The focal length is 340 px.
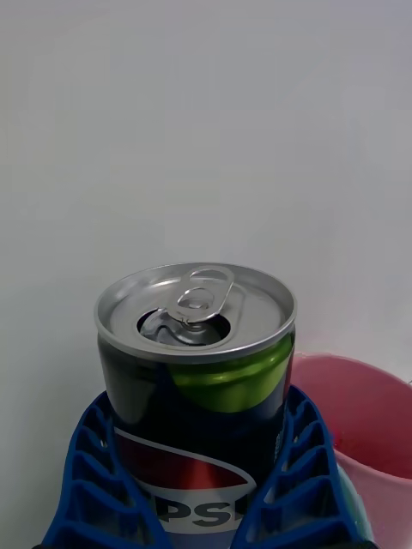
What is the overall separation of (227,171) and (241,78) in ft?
0.18

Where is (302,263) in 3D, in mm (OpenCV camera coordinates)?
(89, -11, 307)

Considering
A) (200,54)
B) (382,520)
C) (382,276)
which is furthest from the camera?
(382,276)

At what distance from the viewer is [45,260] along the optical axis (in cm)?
16.9

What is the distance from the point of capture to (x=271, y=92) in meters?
0.22

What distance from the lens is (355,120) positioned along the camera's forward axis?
0.28 m

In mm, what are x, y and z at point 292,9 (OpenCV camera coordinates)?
(53, -162, 203)

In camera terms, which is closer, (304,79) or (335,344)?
(304,79)

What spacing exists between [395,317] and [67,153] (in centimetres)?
51.1

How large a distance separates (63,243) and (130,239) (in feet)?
0.12

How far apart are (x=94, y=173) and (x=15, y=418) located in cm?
14.5

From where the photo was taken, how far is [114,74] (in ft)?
0.52

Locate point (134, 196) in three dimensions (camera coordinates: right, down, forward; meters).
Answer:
(-0.039, -0.044, 0.186)

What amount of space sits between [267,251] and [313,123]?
0.10 metres

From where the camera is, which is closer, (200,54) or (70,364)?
(200,54)

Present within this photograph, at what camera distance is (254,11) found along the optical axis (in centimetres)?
18.9

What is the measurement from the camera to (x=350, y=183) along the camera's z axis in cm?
30.7

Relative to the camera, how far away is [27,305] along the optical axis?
0.564 ft

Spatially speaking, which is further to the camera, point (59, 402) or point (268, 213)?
point (268, 213)

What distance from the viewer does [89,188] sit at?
170 millimetres

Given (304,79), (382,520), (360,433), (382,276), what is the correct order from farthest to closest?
(382,276) > (360,433) > (382,520) > (304,79)

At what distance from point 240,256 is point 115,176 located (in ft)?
0.37

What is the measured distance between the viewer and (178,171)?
7.73 inches
